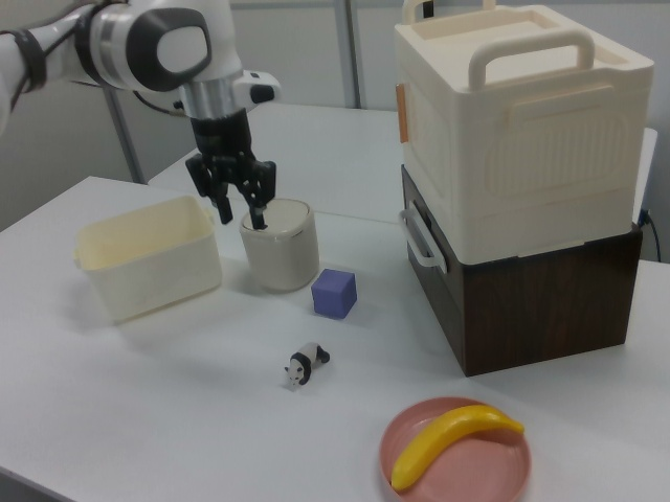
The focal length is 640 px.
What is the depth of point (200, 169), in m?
0.910
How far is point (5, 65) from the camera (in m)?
0.667
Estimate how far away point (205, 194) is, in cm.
92.4
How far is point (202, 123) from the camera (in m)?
0.829
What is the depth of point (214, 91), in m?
0.792
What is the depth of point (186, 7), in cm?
72.5
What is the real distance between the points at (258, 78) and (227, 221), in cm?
22.7
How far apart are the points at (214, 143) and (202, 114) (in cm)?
4.3
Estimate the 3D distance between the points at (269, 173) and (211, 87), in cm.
13.8
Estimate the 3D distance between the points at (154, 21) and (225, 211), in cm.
31.7
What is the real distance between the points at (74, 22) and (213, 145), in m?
0.214
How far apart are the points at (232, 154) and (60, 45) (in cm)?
23.9
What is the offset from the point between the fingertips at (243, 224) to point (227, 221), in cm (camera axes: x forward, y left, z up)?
0.9, 2.5, 0.5
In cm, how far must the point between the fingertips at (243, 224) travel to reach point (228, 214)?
2.9
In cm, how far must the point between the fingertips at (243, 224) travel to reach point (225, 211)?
3.2
